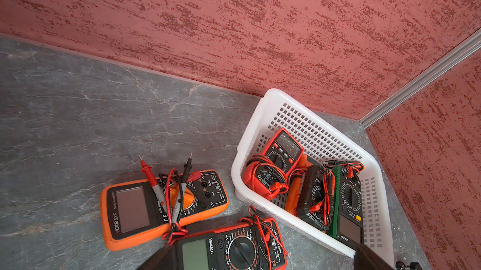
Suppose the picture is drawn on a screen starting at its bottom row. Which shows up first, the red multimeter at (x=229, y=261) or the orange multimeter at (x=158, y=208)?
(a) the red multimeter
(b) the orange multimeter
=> a
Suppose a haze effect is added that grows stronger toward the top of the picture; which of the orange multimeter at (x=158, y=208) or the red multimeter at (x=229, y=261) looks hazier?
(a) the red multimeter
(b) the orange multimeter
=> b
